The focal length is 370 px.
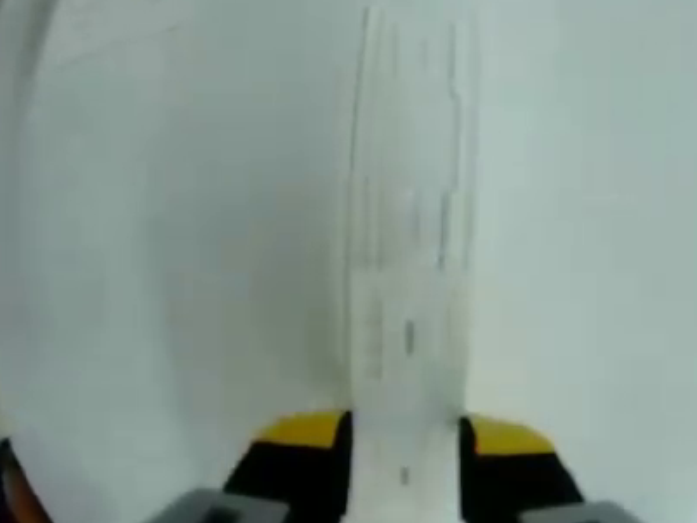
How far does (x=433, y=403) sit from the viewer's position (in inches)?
4.85

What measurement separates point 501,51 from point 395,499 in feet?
0.596

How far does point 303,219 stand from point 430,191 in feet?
0.141

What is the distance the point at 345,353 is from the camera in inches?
4.99

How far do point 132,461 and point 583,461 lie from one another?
0.228 metres

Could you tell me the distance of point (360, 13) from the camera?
4.28 inches

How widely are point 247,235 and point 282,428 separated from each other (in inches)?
2.63

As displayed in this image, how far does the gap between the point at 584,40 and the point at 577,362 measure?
4.97 inches

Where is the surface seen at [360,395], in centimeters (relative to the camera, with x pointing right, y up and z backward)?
(0.3, -4.9, -12.8)

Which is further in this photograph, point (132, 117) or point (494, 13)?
point (132, 117)

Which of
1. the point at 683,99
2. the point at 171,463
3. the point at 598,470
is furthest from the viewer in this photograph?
the point at 171,463

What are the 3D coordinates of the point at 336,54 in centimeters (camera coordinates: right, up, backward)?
(-0.6, 7.1, -11.2)

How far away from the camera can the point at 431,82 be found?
0.359ft

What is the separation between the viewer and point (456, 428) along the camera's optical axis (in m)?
0.124

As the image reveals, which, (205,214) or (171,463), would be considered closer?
(205,214)

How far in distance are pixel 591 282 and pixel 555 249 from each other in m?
0.021

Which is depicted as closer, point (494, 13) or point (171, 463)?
point (494, 13)

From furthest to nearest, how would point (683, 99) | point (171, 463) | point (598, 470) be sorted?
point (171, 463)
point (598, 470)
point (683, 99)

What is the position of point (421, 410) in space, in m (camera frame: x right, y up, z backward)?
(0.025, -0.055, -0.124)

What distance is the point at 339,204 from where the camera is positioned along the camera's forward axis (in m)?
0.119

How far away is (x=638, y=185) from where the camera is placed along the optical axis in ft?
0.340

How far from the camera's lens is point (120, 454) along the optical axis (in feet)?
0.508

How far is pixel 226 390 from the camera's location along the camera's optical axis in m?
0.136
